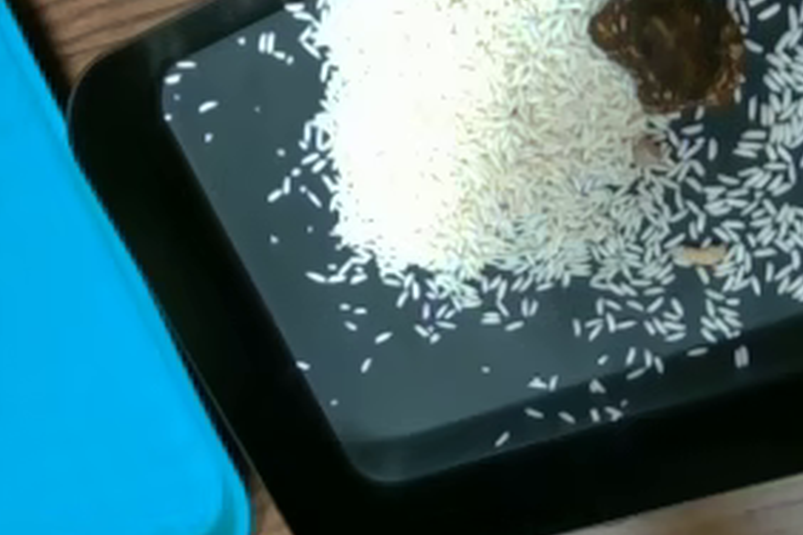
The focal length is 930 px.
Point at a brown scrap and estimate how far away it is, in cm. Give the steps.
Location: (667, 27)
Endpoints: (633, 73), (723, 3)
Size in pixels = √((723 - 633)² + (73 - 3)²) = 114 px
Actual size ≈ 2.9 cm
Depth = focal length × actual size / size in pixels = 930 × 2.9 / 114 = 23.7 cm
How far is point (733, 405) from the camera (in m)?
0.30
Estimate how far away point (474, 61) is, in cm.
26.9
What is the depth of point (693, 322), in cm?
29.2
